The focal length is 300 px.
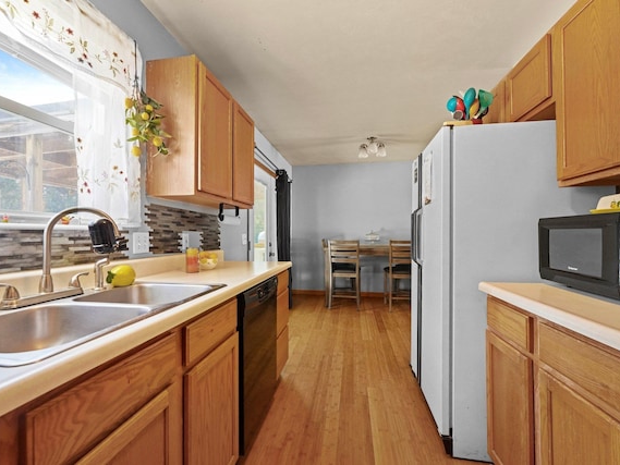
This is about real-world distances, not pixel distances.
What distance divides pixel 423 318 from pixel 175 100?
193 cm

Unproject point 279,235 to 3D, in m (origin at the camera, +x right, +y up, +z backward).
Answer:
(-0.45, -0.05, -4.40)

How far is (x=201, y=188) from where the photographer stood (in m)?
1.59

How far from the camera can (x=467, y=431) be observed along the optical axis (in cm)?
147

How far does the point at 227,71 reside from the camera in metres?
2.26

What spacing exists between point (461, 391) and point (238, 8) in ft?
7.44

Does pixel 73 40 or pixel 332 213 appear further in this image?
pixel 332 213

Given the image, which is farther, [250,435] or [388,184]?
[388,184]

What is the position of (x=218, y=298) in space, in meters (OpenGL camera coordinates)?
(-0.33, -0.24, -1.08)

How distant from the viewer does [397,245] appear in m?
4.22

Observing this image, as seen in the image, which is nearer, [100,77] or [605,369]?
[605,369]

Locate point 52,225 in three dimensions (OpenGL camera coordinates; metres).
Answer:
(-0.82, 0.02, -0.95)

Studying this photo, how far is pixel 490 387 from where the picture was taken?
1356 millimetres

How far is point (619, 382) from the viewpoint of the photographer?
730 millimetres

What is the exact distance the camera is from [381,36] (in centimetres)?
187

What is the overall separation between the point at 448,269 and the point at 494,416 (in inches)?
25.7

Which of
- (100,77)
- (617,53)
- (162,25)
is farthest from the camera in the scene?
(162,25)

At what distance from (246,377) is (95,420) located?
88 cm

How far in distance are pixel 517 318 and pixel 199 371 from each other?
3.78 ft

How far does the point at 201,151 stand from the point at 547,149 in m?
1.69

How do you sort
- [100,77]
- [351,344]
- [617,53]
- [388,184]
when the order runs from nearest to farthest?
1. [617,53]
2. [100,77]
3. [351,344]
4. [388,184]

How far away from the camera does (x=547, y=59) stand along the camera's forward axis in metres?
1.48

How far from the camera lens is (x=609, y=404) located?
76 centimetres
